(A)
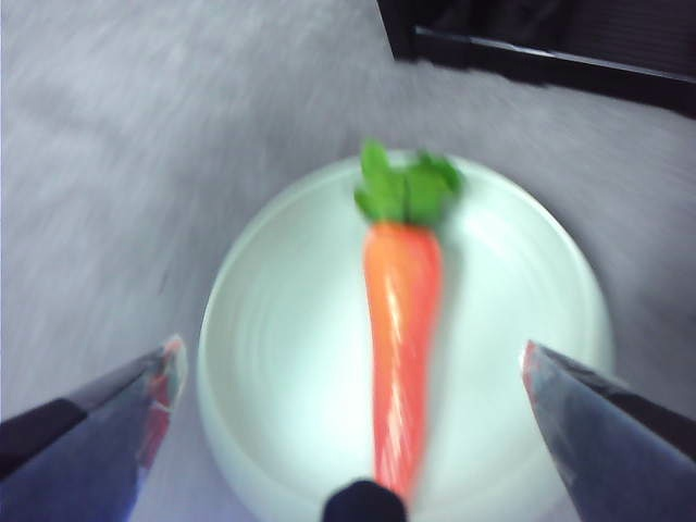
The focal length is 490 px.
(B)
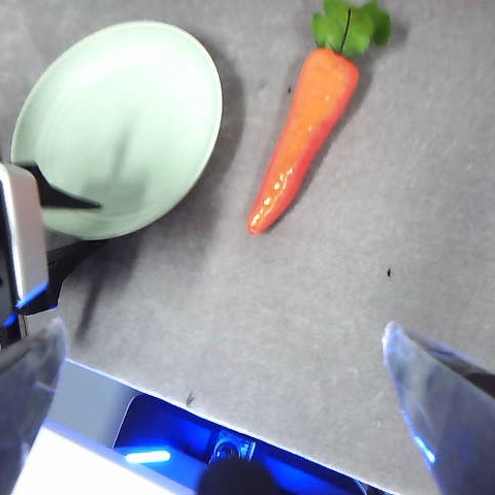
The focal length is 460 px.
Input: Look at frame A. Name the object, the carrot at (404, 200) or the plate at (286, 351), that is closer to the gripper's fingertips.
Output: the carrot
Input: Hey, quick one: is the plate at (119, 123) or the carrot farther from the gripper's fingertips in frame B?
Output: the plate
